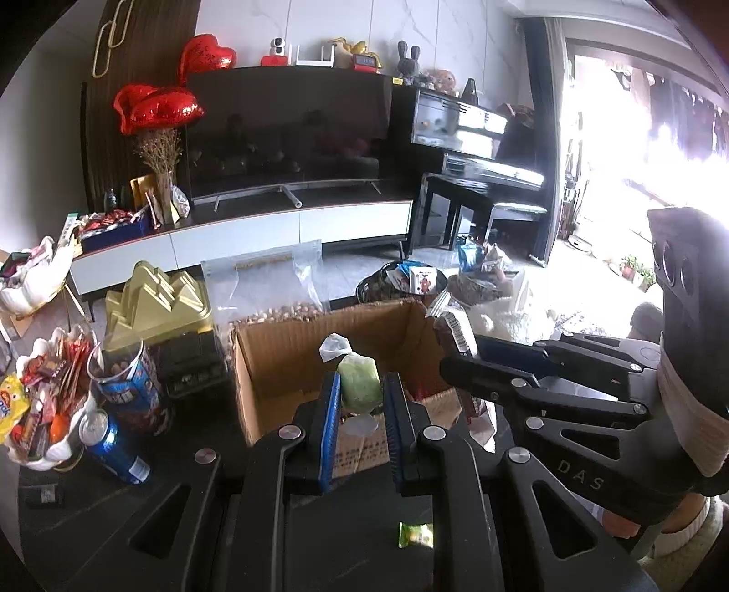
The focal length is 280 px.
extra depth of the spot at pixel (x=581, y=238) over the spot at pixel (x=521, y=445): 2.58 m
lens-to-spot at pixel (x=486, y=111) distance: 1.46 m
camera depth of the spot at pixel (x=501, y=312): 0.46 m
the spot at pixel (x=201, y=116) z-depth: 0.98 m
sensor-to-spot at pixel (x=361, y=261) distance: 1.67 m
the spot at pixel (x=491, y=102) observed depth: 1.64 m
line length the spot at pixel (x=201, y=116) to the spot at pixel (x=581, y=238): 3.98 m
